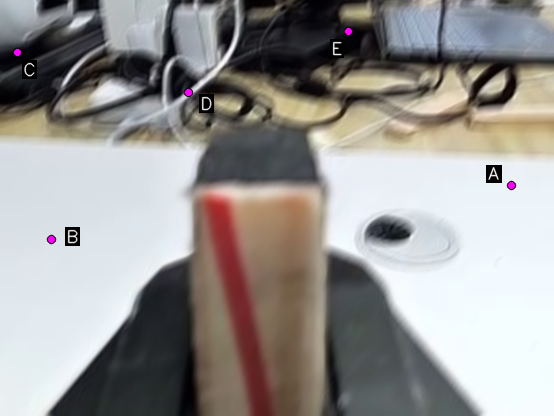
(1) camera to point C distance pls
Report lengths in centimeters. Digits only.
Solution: 64.4
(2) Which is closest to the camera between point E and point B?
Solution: point B
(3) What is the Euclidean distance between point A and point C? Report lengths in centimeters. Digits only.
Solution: 55.9
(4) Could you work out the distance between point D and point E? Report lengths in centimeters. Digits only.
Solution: 36.7
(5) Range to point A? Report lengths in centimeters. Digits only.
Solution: 37.3
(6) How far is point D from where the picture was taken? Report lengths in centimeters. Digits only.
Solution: 46.1
